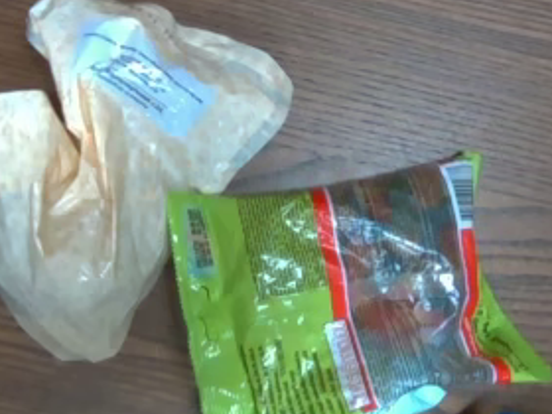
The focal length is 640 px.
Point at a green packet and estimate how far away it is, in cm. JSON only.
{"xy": [344, 316], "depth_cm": 33.6}
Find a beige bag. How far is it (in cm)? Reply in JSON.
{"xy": [174, 95], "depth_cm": 31.2}
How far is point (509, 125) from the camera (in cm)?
36.6
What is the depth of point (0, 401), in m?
0.38
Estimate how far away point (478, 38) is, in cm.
36.2
